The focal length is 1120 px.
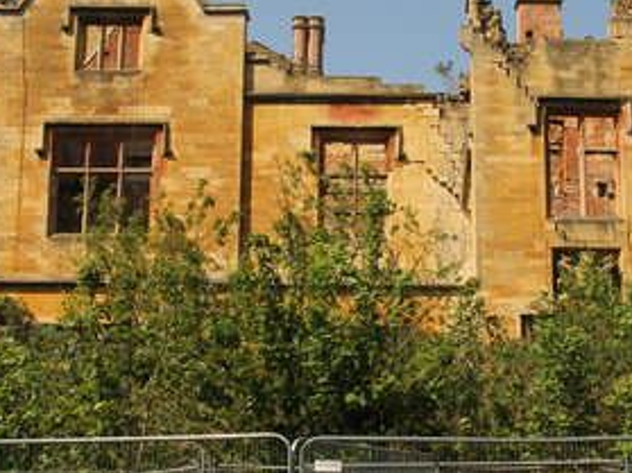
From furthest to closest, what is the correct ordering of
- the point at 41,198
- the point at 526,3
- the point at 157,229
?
the point at 526,3, the point at 41,198, the point at 157,229

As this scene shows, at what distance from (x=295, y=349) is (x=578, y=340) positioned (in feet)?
13.3

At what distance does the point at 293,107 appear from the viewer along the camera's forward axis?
23.0 meters

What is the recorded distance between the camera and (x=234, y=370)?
1288 centimetres

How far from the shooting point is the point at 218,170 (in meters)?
22.4

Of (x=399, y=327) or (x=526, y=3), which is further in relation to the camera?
(x=526, y=3)

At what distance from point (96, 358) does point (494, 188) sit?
31.8 feet

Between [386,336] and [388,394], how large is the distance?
2.72 feet

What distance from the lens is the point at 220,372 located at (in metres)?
13.0

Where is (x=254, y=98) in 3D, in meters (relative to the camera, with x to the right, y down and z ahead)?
(-1.23, -2.81, 23.05)

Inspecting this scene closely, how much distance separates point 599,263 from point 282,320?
935 centimetres

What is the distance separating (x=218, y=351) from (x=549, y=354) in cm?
460

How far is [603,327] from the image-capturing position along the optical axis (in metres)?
16.8

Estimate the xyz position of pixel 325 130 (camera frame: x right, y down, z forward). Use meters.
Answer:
(0.20, -2.18, 23.09)

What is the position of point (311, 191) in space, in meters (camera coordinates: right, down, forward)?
(-0.07, -0.87, 21.58)

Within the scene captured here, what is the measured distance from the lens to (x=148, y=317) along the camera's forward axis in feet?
46.9

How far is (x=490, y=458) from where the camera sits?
12.7 metres

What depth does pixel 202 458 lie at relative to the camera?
9.92m

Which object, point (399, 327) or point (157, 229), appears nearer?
point (399, 327)

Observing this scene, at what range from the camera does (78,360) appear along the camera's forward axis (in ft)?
46.7

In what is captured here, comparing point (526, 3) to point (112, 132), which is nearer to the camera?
point (112, 132)

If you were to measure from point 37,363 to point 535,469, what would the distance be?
660 centimetres

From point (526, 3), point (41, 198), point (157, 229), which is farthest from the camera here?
point (526, 3)
